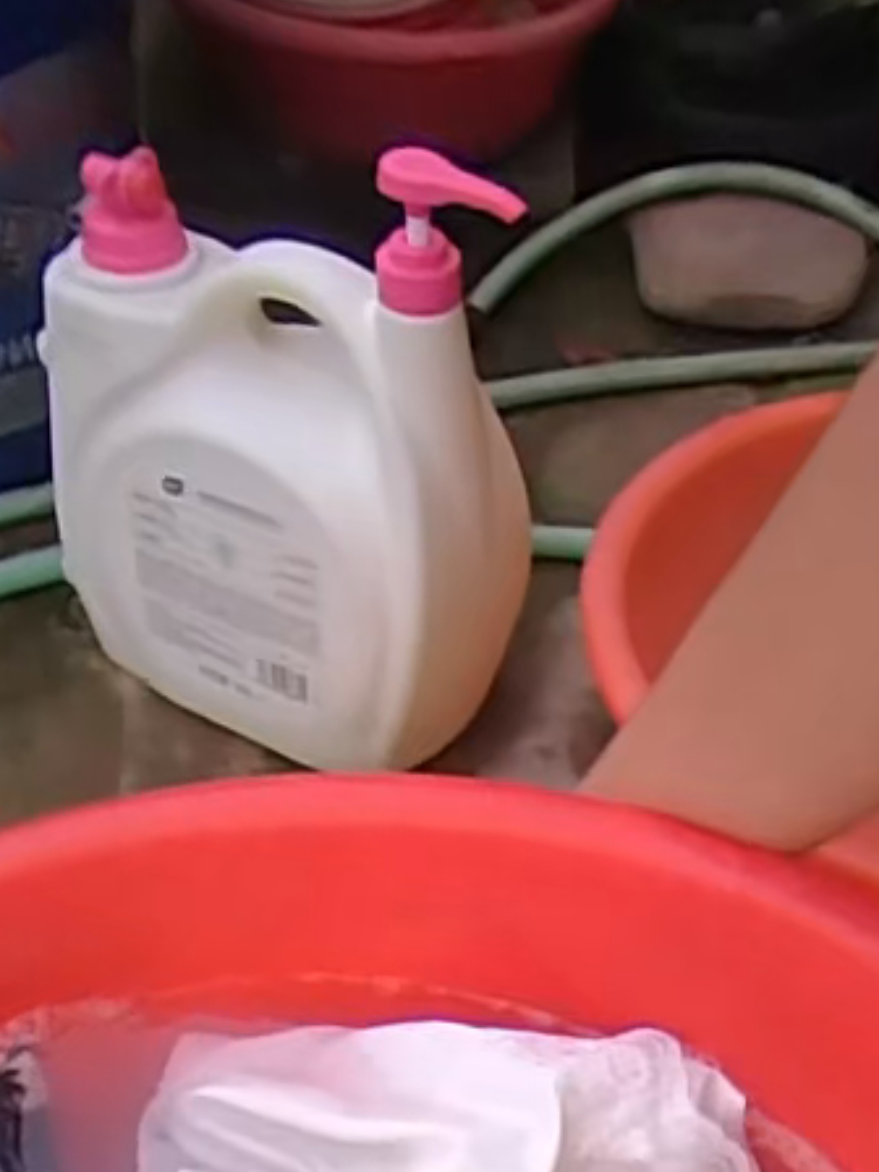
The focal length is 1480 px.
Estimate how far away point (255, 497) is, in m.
0.671
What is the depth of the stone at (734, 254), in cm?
111.0
